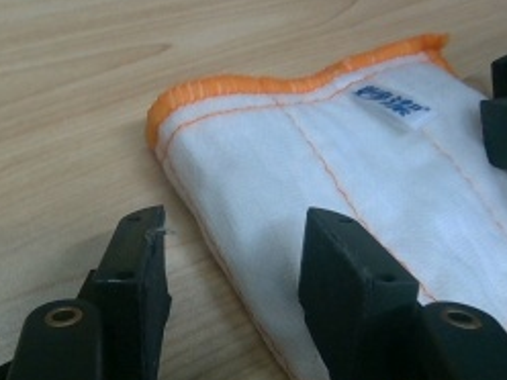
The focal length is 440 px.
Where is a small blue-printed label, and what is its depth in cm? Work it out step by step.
Pixel: (397, 105)
Opposite edges: (361, 88), (425, 120)
Size in pixels = sqrt((425 - 361)^2 + (120 - 88)^2) = 72 px
Real size ≈ 2.3 cm
Depth = focal length * real size / size in pixels = 440 * 2.3 / 72 = 14.1 cm
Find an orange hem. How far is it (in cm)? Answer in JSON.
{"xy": [193, 92], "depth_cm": 10.9}
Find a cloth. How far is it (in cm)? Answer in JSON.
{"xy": [352, 139], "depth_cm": 12.8}
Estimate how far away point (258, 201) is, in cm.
10.2
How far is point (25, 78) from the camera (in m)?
0.139
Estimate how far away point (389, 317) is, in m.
0.069
